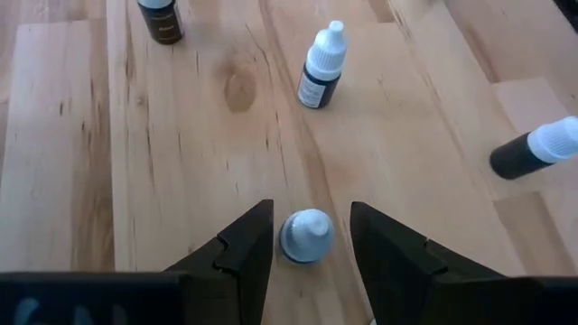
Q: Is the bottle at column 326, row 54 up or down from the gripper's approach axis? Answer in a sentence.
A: In gripper coordinates, pointing straight at the bottle at column 326, row 54 requires the gripper to move up.
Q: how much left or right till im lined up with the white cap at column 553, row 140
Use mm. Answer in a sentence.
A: In the left-right direction, the white cap at column 553, row 140 is displaced from the claw by 106 millimetres right.
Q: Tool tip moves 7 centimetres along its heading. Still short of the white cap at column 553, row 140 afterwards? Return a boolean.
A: false
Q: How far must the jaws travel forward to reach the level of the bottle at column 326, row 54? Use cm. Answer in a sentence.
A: The remaining forward travel before the fingers are even with the bottle at column 326, row 54 is 3.7 centimetres.
